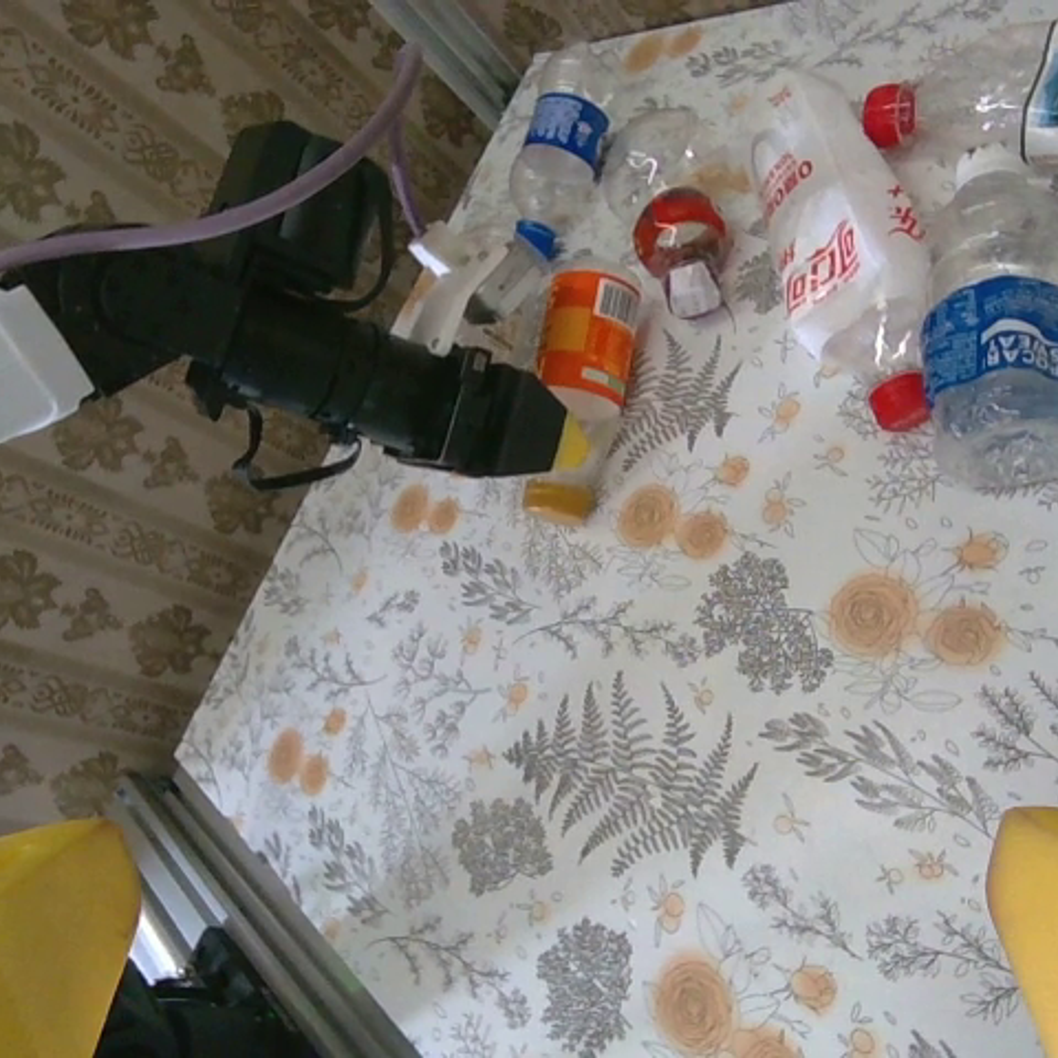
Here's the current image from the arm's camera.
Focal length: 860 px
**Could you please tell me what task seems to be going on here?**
A robot arm appears to be picking up or sorting plastic bottles on a table.

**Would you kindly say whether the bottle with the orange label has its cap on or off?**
Its yellow cap appears to be on.

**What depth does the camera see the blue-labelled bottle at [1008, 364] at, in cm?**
around 33.7 cm

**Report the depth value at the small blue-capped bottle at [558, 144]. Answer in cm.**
around 61.9 cm

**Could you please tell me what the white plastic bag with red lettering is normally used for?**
Carrying shopping or other items

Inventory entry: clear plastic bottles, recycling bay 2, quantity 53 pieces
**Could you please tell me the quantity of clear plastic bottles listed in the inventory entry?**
53 pieces

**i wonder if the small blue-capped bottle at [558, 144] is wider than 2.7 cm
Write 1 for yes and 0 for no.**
1

